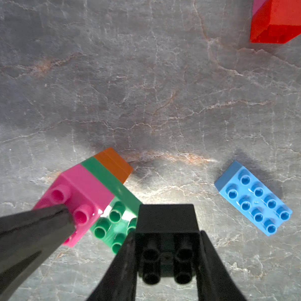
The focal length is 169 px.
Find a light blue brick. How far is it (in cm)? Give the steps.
Pixel: (252, 198)
Edge pixels: (241, 212), (265, 186)
Size in pixels = sqrt((265 - 241)**2 + (212 - 186)**2) = 35 px
Physical size ~ 3.0 cm
Depth = focal length * physical size / size in pixels = 169 * 3.0 / 35 = 14.5 cm
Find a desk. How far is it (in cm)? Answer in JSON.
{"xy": [52, 78], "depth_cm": 15.8}
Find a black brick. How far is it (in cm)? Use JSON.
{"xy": [165, 218], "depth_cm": 8.7}
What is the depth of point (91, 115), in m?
0.163
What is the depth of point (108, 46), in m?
0.152
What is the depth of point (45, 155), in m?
0.171
